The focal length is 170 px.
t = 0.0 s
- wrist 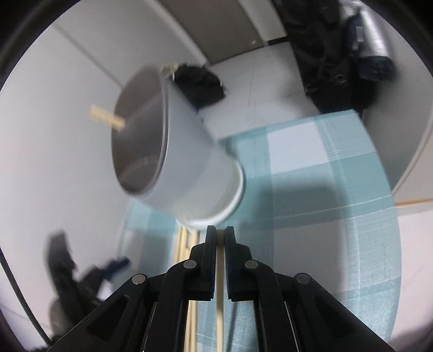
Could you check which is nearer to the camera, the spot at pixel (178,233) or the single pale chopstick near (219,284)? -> the single pale chopstick near (219,284)
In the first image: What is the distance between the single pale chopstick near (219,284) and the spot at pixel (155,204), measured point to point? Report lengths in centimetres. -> I'd say 9.2 cm.
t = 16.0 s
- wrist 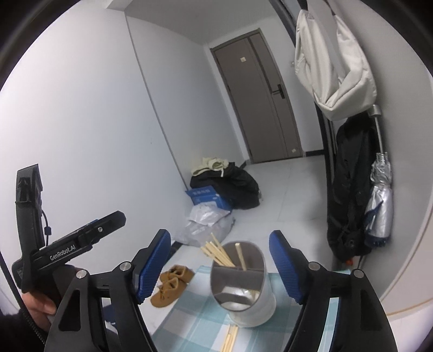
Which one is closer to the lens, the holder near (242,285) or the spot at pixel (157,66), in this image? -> The holder near (242,285) sits closer.
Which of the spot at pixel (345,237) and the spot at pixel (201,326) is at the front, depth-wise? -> Looks like the spot at pixel (201,326).
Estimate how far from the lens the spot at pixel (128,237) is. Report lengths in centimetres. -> 95.6 cm.
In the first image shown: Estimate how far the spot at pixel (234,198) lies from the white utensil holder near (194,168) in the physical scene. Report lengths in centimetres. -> Best guess: 7.0 cm.
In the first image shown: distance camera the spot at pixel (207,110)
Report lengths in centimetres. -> The spot at pixel (207,110) sits about 122.9 cm away.
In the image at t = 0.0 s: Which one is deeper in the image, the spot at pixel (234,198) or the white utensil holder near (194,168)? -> The spot at pixel (234,198) is more distant.
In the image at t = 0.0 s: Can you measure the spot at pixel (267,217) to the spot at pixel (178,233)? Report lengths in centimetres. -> Approximately 12.6 cm.
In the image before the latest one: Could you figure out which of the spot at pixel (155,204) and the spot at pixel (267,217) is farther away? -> That's the spot at pixel (267,217).
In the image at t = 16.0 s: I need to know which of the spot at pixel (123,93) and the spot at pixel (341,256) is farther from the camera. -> Probably the spot at pixel (123,93).
